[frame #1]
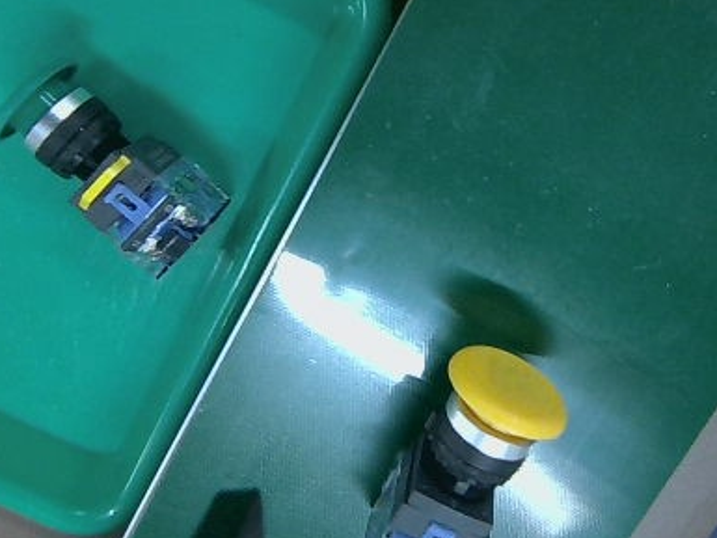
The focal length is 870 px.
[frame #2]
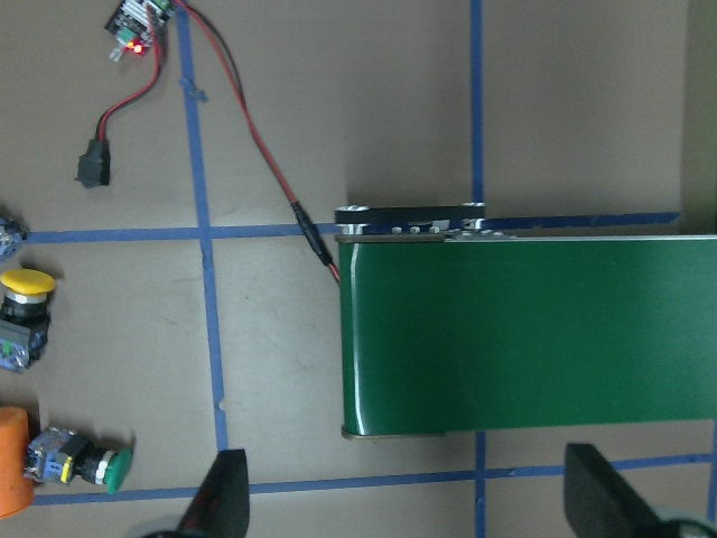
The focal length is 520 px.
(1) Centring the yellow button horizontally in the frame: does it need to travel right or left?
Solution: Right
